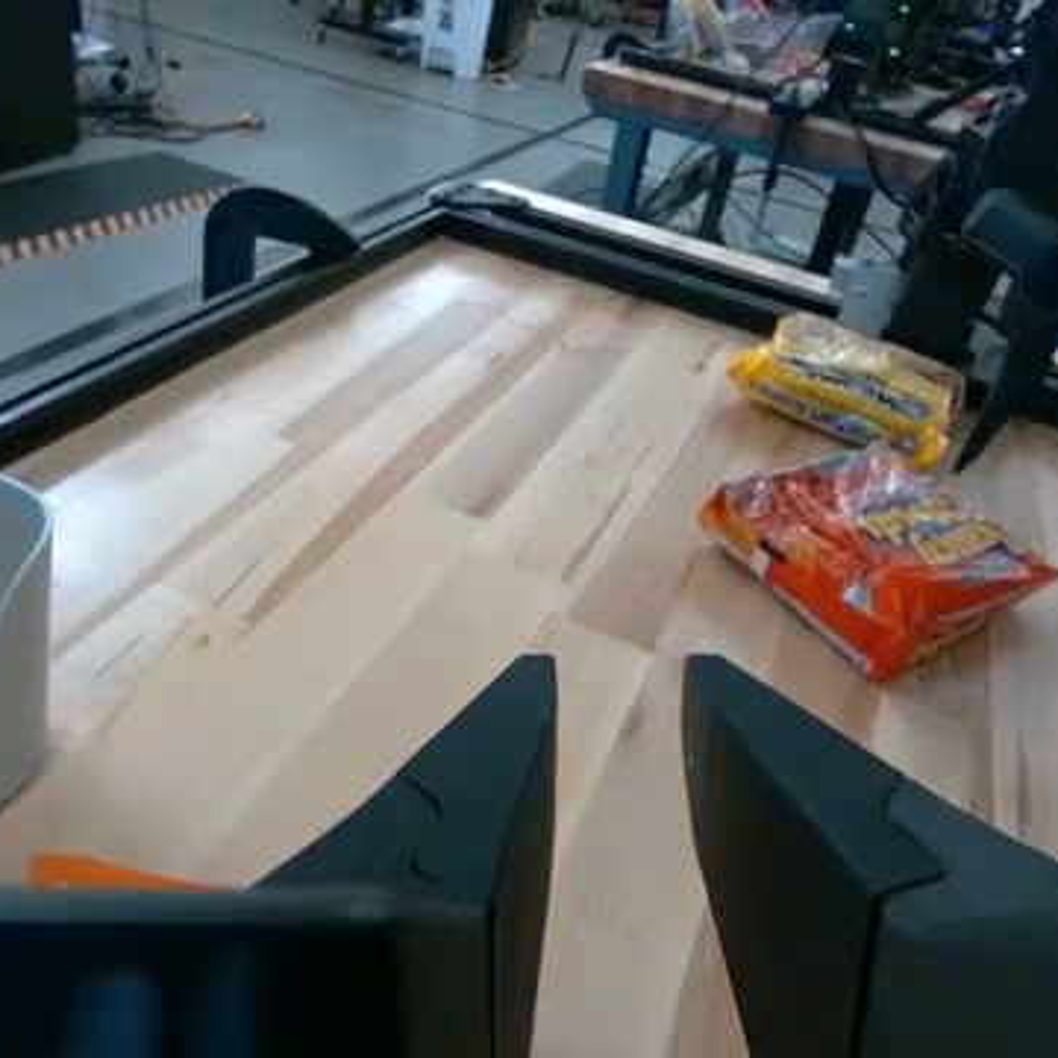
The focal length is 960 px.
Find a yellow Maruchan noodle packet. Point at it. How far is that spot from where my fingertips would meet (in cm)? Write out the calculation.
Where the fingertips would meet: pixel (632, 704), depth: about 11.0 cm
Yellow Maruchan noodle packet: pixel (868, 392), depth: about 54.4 cm
Ahead = object depth - fingertip depth = 54.4 - 11.0 = 43.4 cm
Right of the fingertips: about 17.5 cm
Down from the fingertips: about -10.2 cm
Total distance = sqrt(ahead^2 + right^2 + down^2) = sqrt(43.4^2 + 17.5^2 + (-10.2)^2) = 47.9 cm
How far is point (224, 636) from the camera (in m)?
0.339
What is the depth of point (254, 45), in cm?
539.1
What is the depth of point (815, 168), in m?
1.636
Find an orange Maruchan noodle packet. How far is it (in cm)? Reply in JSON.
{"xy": [862, 542], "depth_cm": 40.0}
